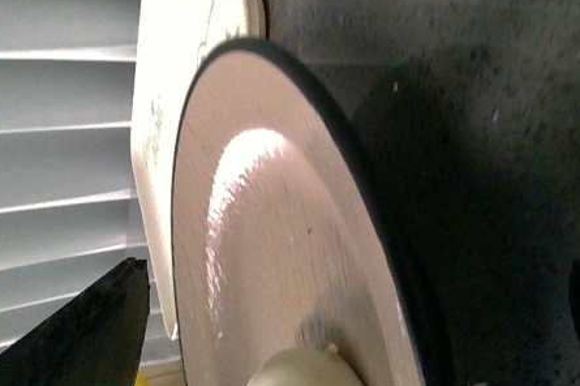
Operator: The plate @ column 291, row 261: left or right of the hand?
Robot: left
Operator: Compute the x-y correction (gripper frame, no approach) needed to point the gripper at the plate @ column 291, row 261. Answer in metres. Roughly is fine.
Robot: 0.01m left and 0.07m down
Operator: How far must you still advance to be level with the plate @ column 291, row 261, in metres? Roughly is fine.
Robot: 0.09m
